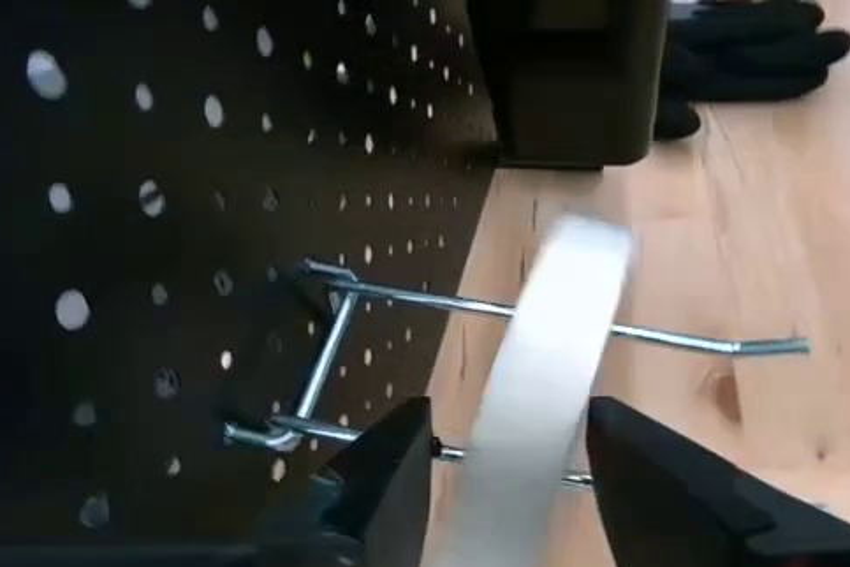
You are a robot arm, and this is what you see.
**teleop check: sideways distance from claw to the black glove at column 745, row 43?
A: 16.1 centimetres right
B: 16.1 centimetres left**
A: 16.1 centimetres right

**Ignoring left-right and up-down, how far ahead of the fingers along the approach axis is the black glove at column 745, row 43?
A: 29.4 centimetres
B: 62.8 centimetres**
A: 29.4 centimetres

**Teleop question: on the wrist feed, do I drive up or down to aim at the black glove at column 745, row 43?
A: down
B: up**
B: up

